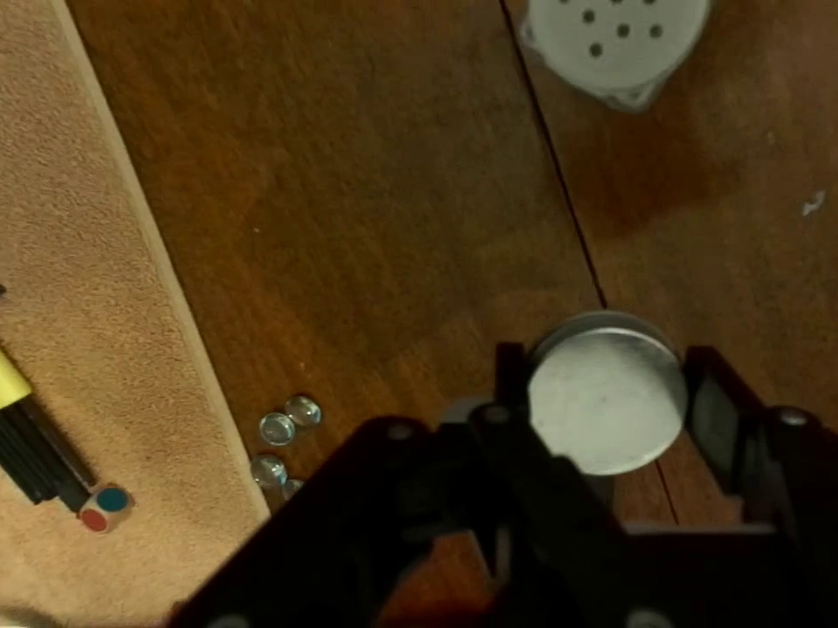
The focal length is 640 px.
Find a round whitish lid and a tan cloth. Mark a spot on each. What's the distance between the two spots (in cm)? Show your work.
Round whitish lid: at (610, 42), depth ≈ 14.5 cm
Tan cloth: at (37, 215), depth ≈ 31.4 cm
Difference across the image ≈ 24.8 cm
Depth difference = 31.4 - 14.5 = 16.9 cm
Straight-line distance = √(difference across the image² + depth difference²) = √(24.8² + 16.9²) = 30.0 cm
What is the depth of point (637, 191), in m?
0.262
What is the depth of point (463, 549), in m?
0.352
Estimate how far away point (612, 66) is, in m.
0.146
